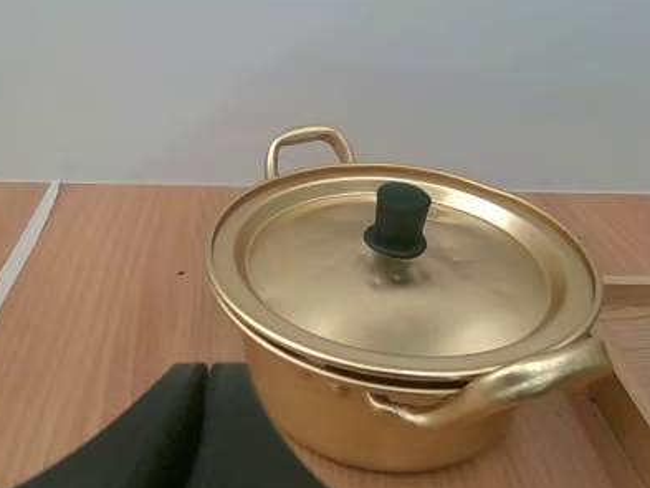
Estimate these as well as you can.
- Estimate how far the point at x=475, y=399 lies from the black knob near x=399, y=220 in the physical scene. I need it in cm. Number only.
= 8.8
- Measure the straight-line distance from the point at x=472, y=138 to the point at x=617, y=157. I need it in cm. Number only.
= 11.6
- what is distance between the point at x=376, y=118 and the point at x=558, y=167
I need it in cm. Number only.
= 14.9
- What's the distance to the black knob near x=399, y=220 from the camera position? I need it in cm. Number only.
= 27.2
